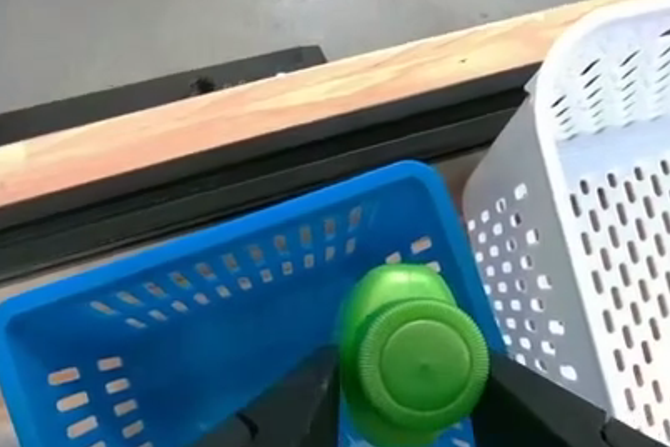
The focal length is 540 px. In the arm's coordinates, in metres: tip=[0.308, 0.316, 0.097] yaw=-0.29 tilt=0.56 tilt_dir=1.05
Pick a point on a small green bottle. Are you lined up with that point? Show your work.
Small green bottle: pixel (412, 356)
Going straight down, the gripper lands at: (407, 378)
Gap right in the picture ~ -0.004 m
Gap up in the picture ~ 0.003 m
Picture right, in the arm's axes = (cos(yaw), sin(yaw)) = (cos(-0.29), sin(-0.29)) = (0.958, -0.286)
Picture up, in the arm's axes = (-sin(yaw), cos(yaw)) = (0.286, 0.958)
Move = gap right * picture right + gap up * picture up = -0.004 * (0.958, -0.286) + 0.003 * (0.286, 0.958) = (-0.003, 0.004) m
Goal = tip + move = (0.308, 0.316) + (-0.003, 0.004) = (0.305, 0.320) m
Length of the move = sqrt((-0.003)**2 + 0.004**2) = 0.005 m
Lined up (within 0.02 m)? 0.005 < 0.02, so yes
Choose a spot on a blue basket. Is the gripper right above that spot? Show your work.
Blue basket: pixel (179, 341)
Going straight down, the gripper lands at: (407, 378)
Gap right in the picture ~ -0.059 m
Gap up in the picture ~ 0.015 m
Picture right, in the arm's axes = (cos(yaw), sin(yaw)) = (cos(-0.29), sin(-0.29)) = (0.958, -0.286)
Picture up, in the arm's axes = (-sin(yaw), cos(yaw)) = (0.286, 0.958)
Move = gap right * picture right + gap up * picture up = -0.059 * (0.958, -0.286) + 0.015 * (0.286, 0.958) = (-0.052, 0.031) m
Goal = tip + move = (0.308, 0.316) + (-0.052, 0.031) = (0.256, 0.347) m
Length of the move = sqrt((-0.052)**2 + 0.031**2) = 0.061 m
Lined up (within 0.02 m)? 0.061 >= 0.02, so no
